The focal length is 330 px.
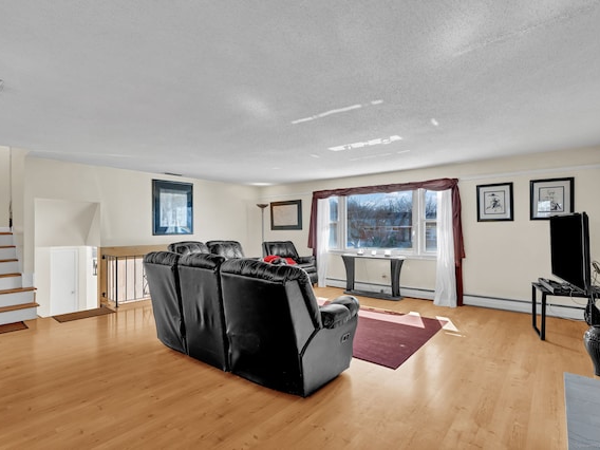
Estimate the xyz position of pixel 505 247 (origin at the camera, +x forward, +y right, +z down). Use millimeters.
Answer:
(5306, 3223, 356)

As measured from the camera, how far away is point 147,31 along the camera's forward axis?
180 centimetres

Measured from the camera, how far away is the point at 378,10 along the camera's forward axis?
1.64 metres

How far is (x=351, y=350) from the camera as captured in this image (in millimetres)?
3137

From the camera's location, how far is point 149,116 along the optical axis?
3212 millimetres

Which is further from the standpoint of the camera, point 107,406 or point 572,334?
point 572,334

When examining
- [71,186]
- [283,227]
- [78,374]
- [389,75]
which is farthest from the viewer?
[283,227]

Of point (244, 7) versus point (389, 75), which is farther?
point (389, 75)

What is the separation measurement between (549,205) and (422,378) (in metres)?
3.60

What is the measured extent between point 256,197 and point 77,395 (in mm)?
6516

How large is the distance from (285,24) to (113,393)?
9.80 feet

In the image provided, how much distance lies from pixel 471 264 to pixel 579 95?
3.35m

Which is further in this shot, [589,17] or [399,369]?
[399,369]

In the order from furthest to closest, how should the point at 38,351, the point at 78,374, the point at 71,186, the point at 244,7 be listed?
1. the point at 71,186
2. the point at 38,351
3. the point at 78,374
4. the point at 244,7

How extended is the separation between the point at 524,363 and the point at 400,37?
127 inches

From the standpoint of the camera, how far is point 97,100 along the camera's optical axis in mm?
2799

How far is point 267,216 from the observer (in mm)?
8598

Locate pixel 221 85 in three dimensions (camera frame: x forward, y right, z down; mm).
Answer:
(2506, -600, -1063)

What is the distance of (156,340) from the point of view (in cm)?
398

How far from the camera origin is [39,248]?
21.6 ft

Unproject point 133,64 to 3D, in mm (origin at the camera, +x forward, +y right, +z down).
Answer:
(2178, -1107, -1064)

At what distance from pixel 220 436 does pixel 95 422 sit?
92 cm

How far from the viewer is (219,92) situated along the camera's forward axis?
8.68ft
